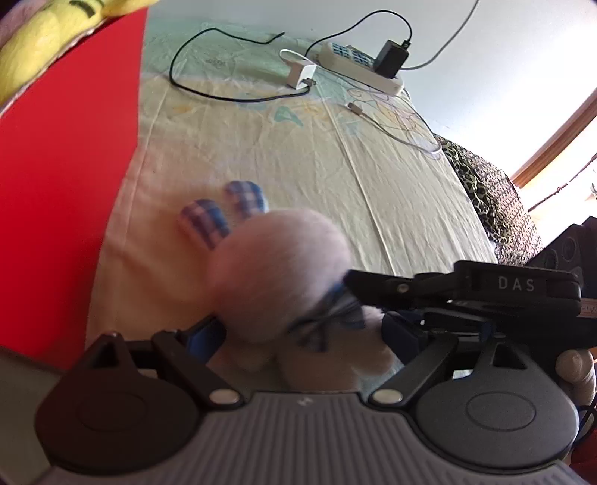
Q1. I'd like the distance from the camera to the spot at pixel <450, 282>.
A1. 108mm.

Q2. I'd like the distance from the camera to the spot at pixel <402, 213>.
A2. 278mm.

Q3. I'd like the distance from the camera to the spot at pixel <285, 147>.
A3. 261mm.

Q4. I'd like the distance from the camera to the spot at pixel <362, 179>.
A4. 280mm.

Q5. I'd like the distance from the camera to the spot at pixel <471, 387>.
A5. 55mm.

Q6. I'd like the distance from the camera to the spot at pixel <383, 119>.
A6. 383mm.

